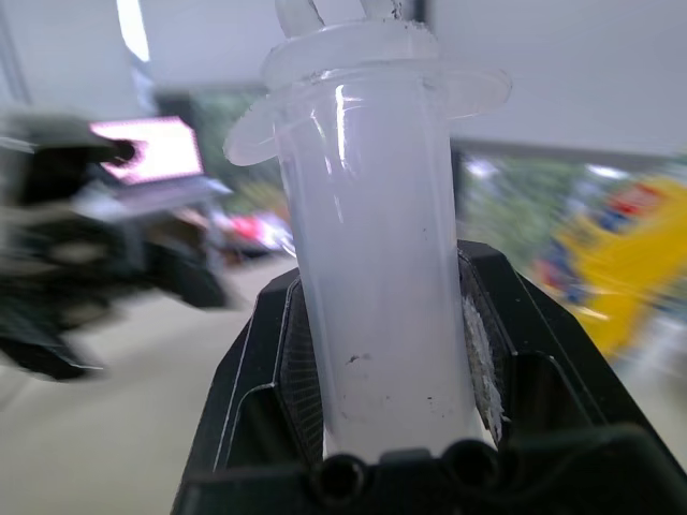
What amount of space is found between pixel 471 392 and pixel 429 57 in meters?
0.067

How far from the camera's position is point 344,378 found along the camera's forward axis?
0.083 m

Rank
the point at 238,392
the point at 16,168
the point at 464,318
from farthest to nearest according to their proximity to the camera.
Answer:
1. the point at 16,168
2. the point at 464,318
3. the point at 238,392

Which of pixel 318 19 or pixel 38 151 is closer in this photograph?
pixel 318 19

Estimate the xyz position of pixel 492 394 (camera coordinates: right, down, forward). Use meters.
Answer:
(0.025, 0.023, 0.070)

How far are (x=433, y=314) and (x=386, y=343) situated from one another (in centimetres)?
1.0

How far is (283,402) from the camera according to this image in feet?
0.204

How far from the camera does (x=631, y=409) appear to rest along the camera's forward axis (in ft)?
0.201

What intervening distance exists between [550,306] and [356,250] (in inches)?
1.31

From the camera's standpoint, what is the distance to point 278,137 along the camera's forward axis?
8.4 cm

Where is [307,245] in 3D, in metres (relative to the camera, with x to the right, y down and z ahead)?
(-0.006, -0.002, 0.082)

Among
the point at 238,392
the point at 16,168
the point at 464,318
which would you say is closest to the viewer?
the point at 238,392

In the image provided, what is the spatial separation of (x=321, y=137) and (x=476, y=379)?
54 millimetres

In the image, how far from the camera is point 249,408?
0.060 m

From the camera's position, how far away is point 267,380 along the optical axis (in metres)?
0.062

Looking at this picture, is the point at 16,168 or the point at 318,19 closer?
the point at 318,19

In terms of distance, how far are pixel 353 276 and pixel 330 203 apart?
1.4 centimetres

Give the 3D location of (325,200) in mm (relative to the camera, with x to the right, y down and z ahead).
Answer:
(-2, -11, 79)

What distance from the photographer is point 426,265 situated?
0.079 meters

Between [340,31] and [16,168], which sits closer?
[340,31]

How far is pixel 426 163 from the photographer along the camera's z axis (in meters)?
0.078

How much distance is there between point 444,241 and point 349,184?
21 millimetres

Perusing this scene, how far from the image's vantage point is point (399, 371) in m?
0.081
